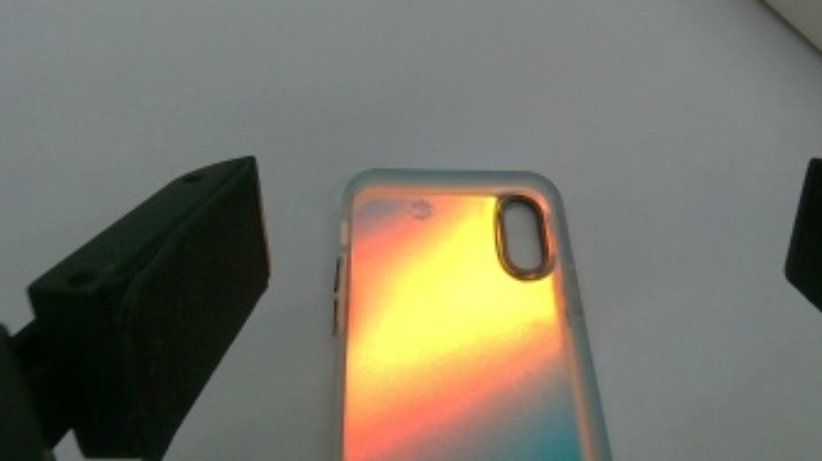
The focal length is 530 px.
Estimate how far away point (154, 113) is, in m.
0.189
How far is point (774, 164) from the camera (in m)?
0.228
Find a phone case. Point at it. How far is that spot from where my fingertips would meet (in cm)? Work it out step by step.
Where the fingertips would meet: at (518, 178), depth ≈ 11.2 cm
Phone case: at (469, 381), depth ≈ 15.5 cm
Forward = object depth - fingertip depth = 15.5 - 11.2 = 4.3 cm
Right of the fingertips ≈ -1.0 cm
Down from the fingertips ≈ 6.1 cm
Total distance = √(forward² + right² + down²) = √(4.3² + (-1.0)² + 6.1²) = 7.5 cm
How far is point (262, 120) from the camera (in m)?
0.195
